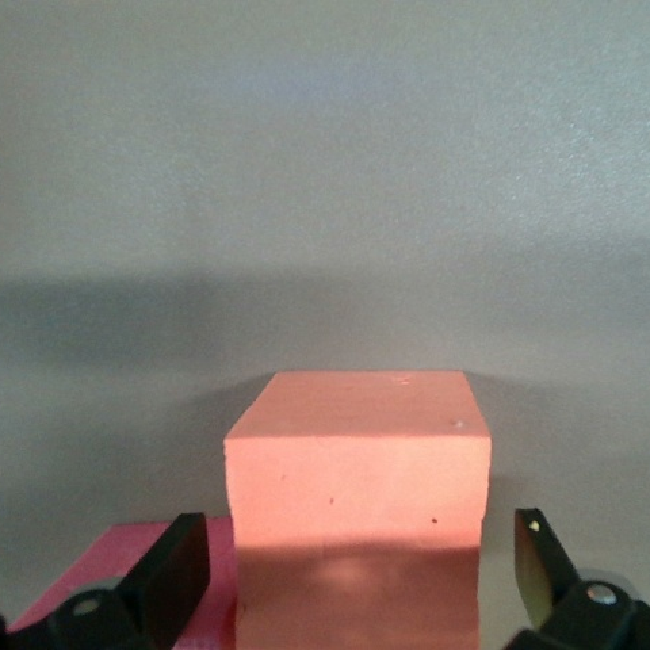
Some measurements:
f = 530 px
Measure how far the salmon-orange block at pixel [356, 528] is from the gripper's fingertips. Measure in inches. Number only. 1.7
